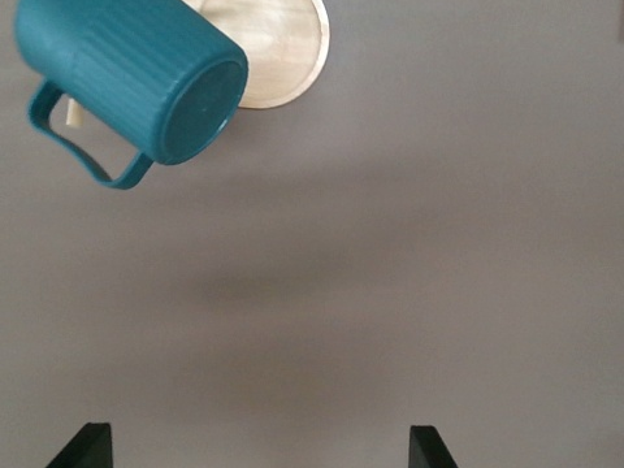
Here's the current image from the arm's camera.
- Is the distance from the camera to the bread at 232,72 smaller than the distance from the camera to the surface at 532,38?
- bread not found
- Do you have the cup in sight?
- yes
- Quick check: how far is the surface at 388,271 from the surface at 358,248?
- about 4.4 centimeters
